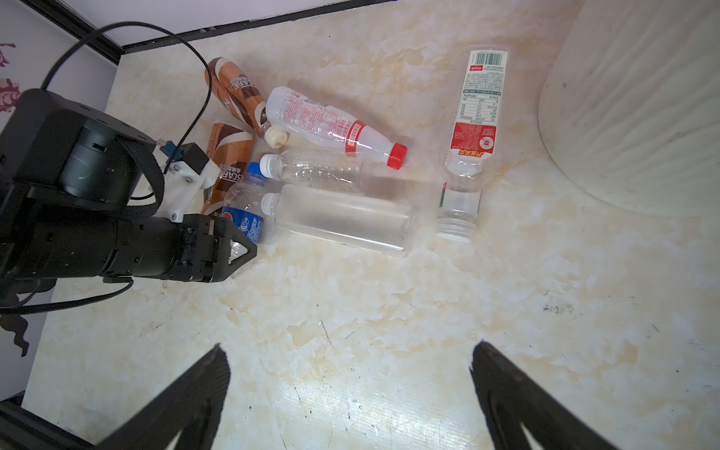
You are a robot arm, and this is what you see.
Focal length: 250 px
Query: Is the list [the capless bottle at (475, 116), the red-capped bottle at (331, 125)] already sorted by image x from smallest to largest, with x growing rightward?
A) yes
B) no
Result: B) no
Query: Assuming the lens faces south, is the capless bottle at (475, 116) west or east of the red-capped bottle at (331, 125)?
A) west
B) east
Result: A) west
